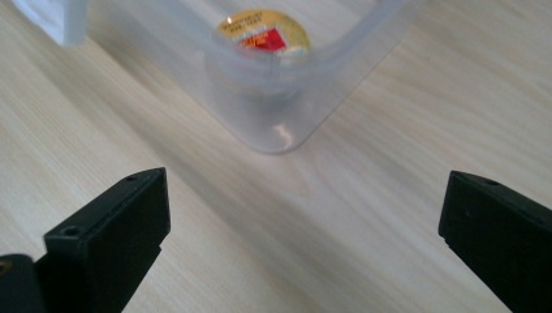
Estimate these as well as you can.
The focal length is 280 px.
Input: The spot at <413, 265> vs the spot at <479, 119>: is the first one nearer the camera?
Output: yep
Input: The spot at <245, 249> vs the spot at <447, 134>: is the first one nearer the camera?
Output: yep
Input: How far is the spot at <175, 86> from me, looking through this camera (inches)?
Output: 8.2
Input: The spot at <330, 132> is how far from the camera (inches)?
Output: 8.0
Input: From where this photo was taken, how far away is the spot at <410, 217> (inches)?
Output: 7.3
